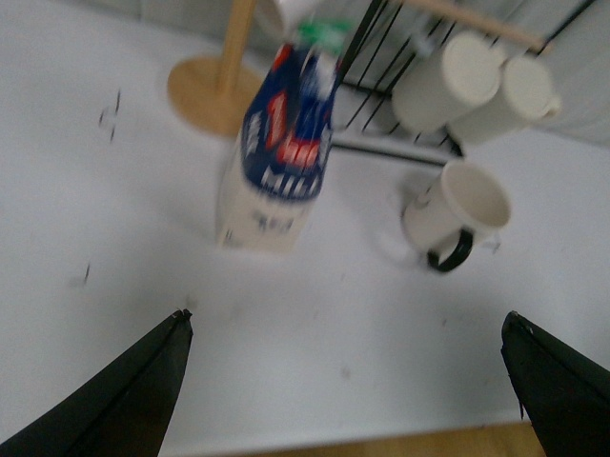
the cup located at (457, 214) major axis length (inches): 4.7
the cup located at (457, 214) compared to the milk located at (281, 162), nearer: milk
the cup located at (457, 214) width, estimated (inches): 3.1
